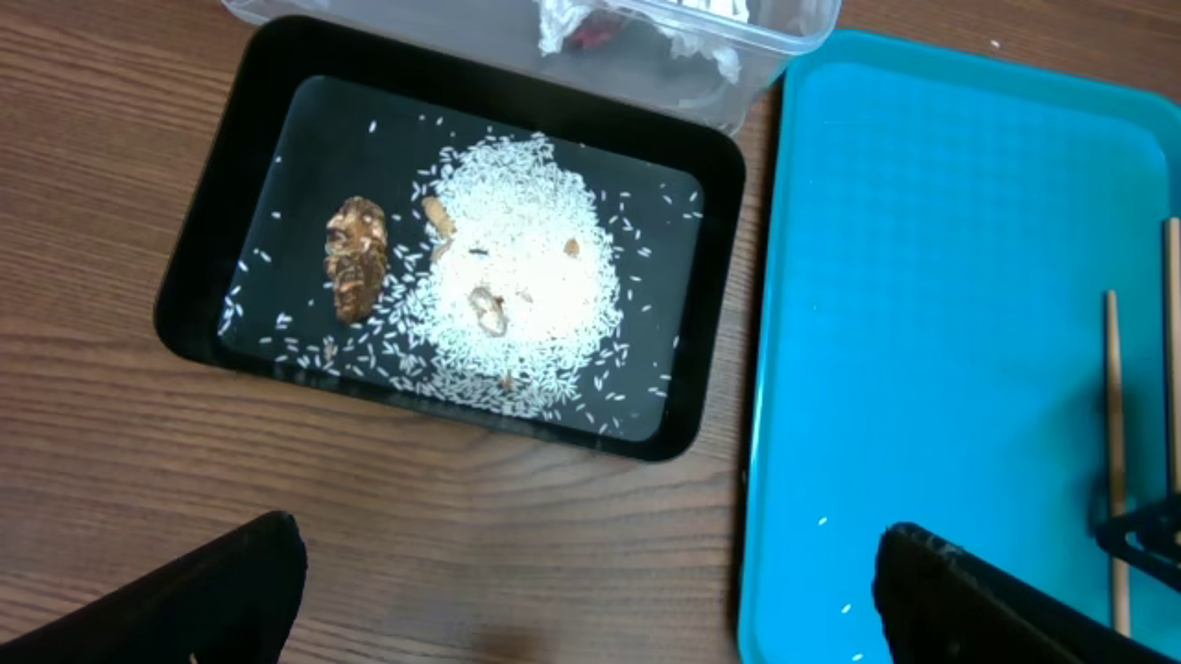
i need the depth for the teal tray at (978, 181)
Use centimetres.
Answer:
approximately 39.4 cm
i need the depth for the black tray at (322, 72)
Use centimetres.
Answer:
approximately 33.9 cm
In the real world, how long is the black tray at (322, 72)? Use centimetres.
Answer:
approximately 27.2 cm
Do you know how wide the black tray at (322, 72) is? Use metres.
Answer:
approximately 0.190 m
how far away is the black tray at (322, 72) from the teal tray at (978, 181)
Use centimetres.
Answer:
approximately 41.7 cm
